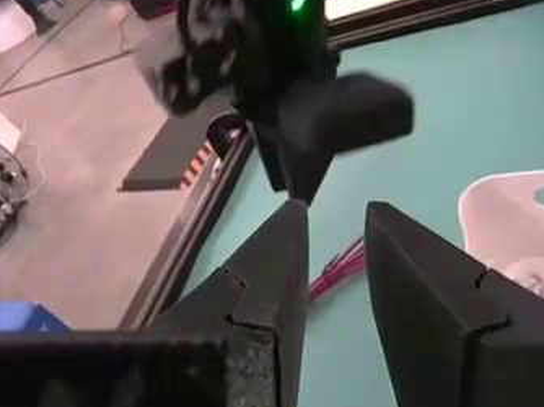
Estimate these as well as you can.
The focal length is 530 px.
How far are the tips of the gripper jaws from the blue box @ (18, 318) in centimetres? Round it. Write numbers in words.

twenty-six centimetres

